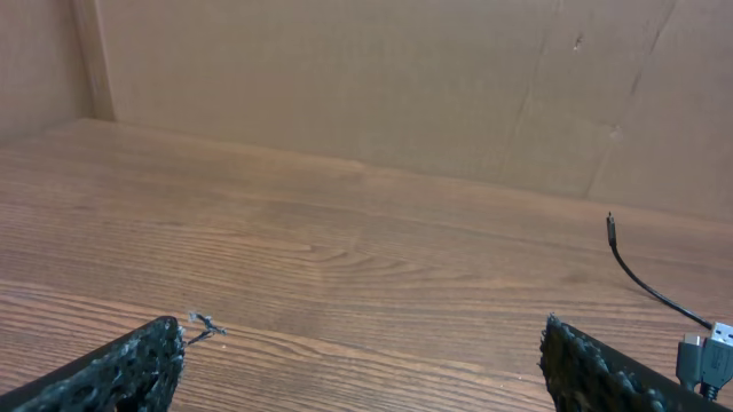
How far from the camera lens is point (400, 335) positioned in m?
0.316

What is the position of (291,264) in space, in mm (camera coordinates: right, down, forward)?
(-78, 59, 379)

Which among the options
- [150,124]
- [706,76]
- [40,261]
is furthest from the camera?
[150,124]

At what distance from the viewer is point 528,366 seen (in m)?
0.303

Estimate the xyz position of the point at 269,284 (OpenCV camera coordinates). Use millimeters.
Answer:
(-92, 73, 351)

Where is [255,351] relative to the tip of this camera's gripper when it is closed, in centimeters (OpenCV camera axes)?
(-8.5, 7.8, 19.0)

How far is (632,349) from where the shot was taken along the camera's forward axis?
33.4cm

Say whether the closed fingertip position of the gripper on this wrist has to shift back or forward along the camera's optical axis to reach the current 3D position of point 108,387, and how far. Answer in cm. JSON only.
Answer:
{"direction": "back", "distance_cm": 2.6}

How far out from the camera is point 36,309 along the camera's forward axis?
293 mm

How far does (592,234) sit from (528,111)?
20.1 cm

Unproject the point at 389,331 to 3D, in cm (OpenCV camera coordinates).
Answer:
(1.9, 10.7, 31.9)

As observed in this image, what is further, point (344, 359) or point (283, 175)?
point (283, 175)

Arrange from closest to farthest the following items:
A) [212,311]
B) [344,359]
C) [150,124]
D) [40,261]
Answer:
[344,359]
[212,311]
[40,261]
[150,124]

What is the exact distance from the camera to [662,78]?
0.522 metres

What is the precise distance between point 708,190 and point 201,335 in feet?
2.448

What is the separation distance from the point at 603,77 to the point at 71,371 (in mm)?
644

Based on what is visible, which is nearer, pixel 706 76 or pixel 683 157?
pixel 706 76

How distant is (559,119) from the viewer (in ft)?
1.848

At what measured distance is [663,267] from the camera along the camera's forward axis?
0.458 m

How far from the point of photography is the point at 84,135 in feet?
1.935

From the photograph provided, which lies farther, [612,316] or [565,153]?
[565,153]

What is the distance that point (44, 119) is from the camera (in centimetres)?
58.8

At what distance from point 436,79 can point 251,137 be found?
322 millimetres

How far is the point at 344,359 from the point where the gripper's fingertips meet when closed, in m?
0.212

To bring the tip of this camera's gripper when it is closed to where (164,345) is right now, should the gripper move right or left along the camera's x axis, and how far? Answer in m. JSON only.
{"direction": "left", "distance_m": 0.047}

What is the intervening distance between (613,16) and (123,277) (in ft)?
2.158

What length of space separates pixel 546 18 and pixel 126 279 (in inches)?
23.23
